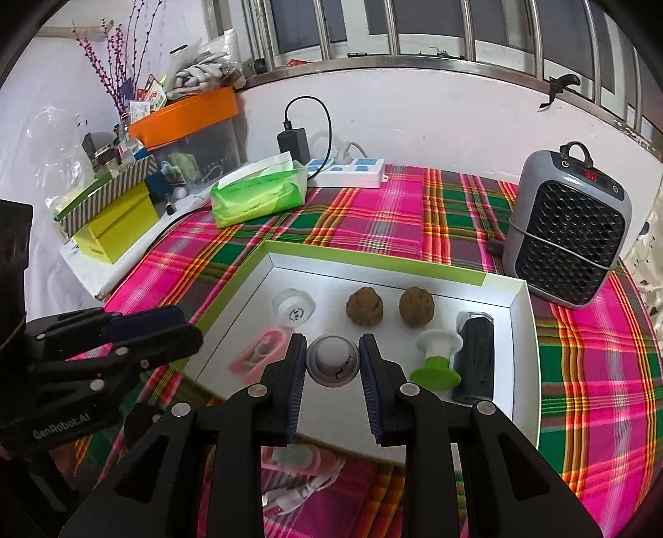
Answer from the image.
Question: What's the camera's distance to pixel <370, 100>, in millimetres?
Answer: 397

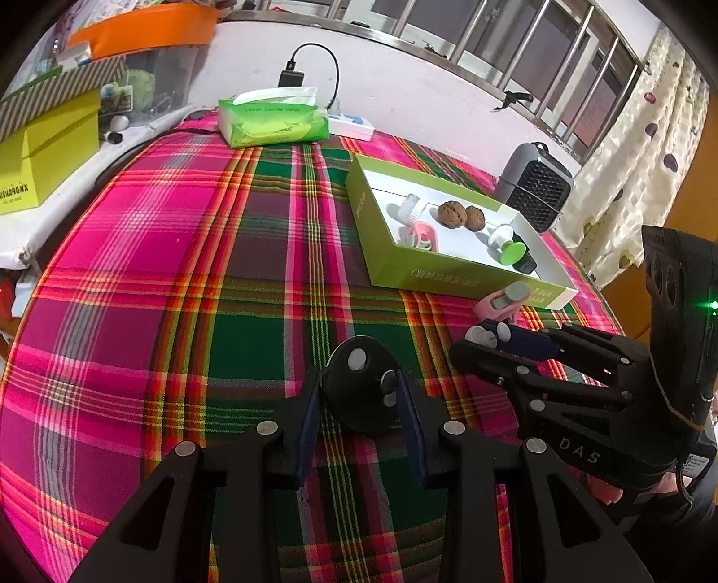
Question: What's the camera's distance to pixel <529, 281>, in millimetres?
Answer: 199

